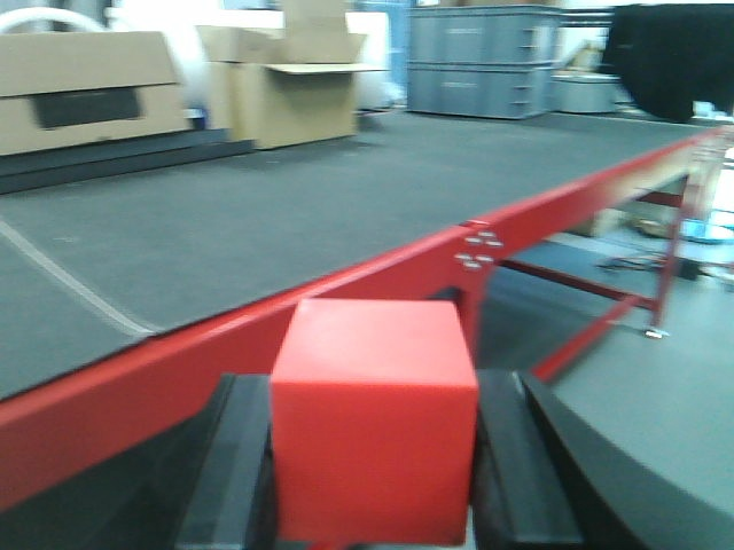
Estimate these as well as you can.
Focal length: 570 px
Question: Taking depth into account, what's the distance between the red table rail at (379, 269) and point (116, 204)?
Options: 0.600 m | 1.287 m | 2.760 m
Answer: 0.600 m

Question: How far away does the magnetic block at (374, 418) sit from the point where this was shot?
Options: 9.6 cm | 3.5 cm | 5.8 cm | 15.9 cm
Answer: 9.6 cm

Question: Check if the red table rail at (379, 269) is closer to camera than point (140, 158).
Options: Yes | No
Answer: Yes

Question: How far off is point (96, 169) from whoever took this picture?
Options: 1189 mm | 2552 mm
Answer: 1189 mm

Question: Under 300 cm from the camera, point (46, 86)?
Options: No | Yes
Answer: Yes

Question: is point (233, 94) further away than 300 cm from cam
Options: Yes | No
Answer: No

